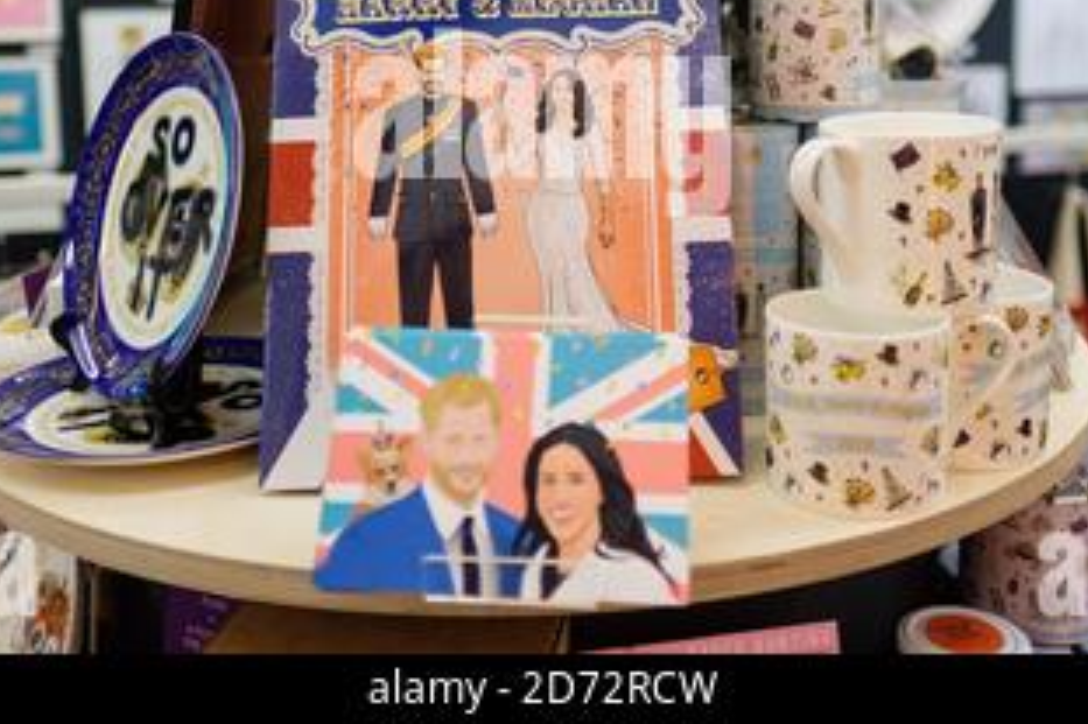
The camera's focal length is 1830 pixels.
Operator: I'm trying to tell which is farther from the camera, the round commemorative plate near (152, 215) or the display stand.
Robot: the round commemorative plate
Operator: Report the longest visible dimension of the round commemorative plate near (152, 215). Measure in centimeters.
Robot: 18.4 cm
